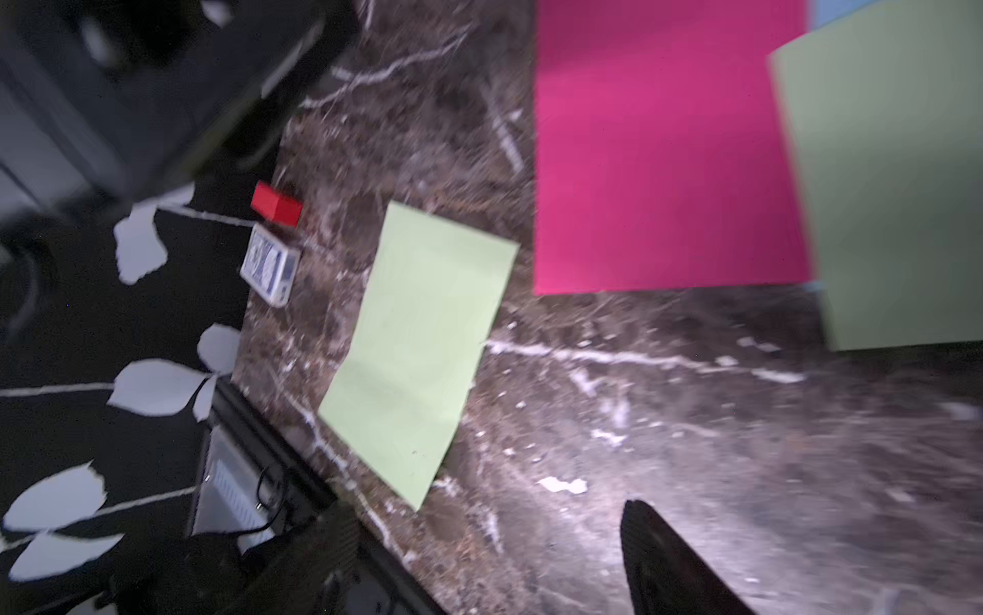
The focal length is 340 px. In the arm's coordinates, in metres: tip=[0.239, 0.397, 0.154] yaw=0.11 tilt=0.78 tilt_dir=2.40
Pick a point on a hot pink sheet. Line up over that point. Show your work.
Hot pink sheet: at (667, 206)
Where the gripper would land: (613, 424)
Gap right in the picture ~ 0.034 m
Gap up in the picture ~ 0.121 m
Picture right, in the arm's axes = (cos(yaw), sin(yaw)) = (cos(0.11), sin(0.11)) = (0.994, 0.110)
Picture up, in the arm's axes = (-sin(yaw), cos(yaw)) = (-0.110, 0.994)
Move = gap right * picture right + gap up * picture up = 0.034 * (0.994, 0.110) + 0.121 * (-0.110, 0.994) = (0.020, 0.124) m
Goal = tip + move = (0.239, 0.397) + (0.020, 0.124) = (0.259, 0.521) m
Length of the move = sqrt(0.020**2 + 0.124**2) = 0.126 m
Lined up before moving (within 0.02 m)? 0.126 >= 0.02, so no
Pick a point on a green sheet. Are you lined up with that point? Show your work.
Green sheet: at (397, 393)
Where the gripper would land: (613, 424)
Gap right in the picture ~ -0.184 m
Gap up in the picture ~ 0.005 m
Picture right, in the arm's axes = (cos(yaw), sin(yaw)) = (cos(0.11), sin(0.11)) = (0.994, 0.110)
Picture up, in the arm's axes = (-sin(yaw), cos(yaw)) = (-0.110, 0.994)
Move = gap right * picture right + gap up * picture up = -0.184 * (0.994, 0.110) + 0.005 * (-0.110, 0.994) = (-0.183, -0.015) m
Goal = tip + move = (0.239, 0.397) + (-0.183, -0.015) = (0.056, 0.382) m
Length of the move = sqrt((-0.183)**2 + (-0.015)**2) = 0.184 m
Lined up (within 0.02 m)? 0.184 >= 0.02, so no
